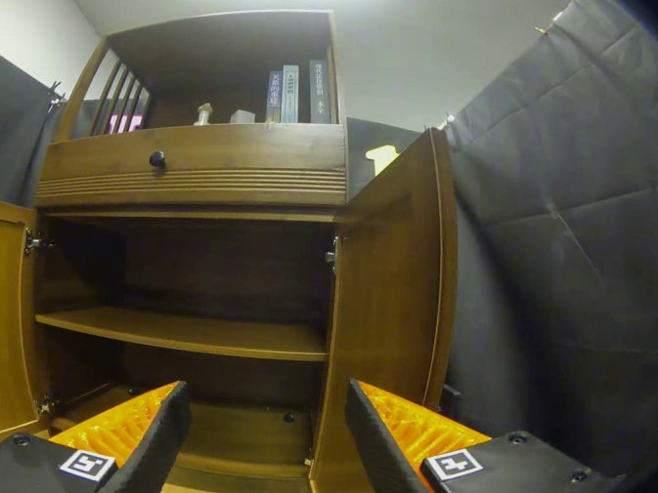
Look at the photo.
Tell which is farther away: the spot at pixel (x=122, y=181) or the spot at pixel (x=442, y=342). the spot at pixel (x=122, y=181)
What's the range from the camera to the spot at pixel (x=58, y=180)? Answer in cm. It's about 32.6 centimeters away.
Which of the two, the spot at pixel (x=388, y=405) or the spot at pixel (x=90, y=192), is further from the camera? I'd go with the spot at pixel (x=90, y=192).
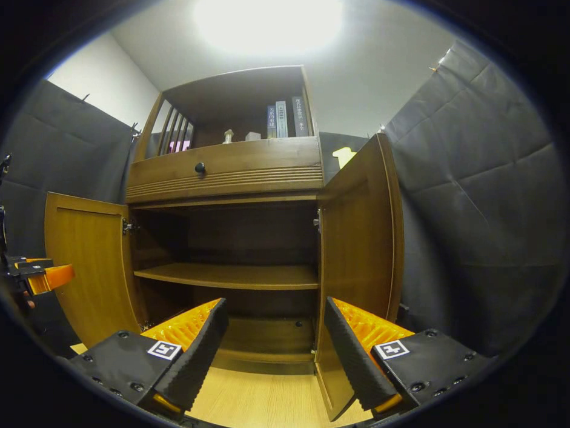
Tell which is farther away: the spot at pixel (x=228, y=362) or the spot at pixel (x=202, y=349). the spot at pixel (x=228, y=362)
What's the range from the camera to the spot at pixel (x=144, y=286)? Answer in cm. It's about 44.6 centimeters away.
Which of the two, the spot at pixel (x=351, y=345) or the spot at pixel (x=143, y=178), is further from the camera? I'd go with the spot at pixel (x=143, y=178).
